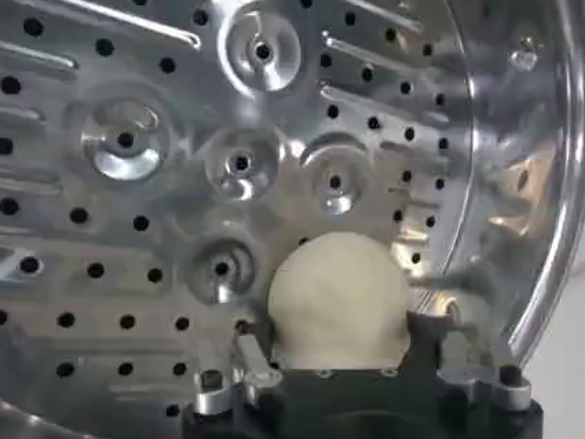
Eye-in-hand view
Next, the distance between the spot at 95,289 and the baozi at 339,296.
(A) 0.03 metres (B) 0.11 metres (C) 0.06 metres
B
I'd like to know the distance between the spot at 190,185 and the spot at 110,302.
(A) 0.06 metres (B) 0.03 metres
A
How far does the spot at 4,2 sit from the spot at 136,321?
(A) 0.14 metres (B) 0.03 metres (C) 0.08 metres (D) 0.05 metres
A
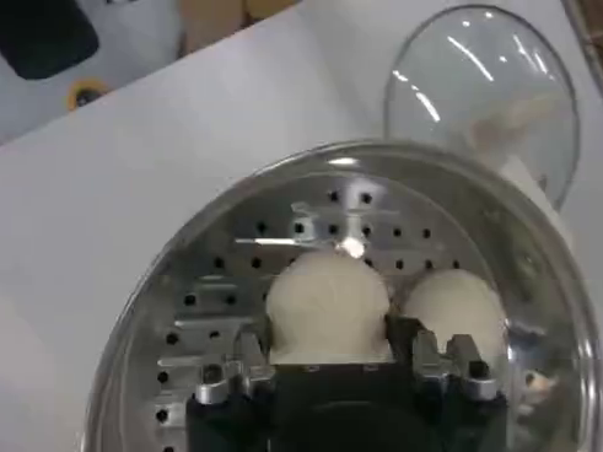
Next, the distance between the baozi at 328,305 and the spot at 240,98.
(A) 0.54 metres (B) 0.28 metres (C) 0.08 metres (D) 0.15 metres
B
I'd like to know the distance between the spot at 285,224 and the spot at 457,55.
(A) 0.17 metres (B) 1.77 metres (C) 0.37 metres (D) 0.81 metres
C
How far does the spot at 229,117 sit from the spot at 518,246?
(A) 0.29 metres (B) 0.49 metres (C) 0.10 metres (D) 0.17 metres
A
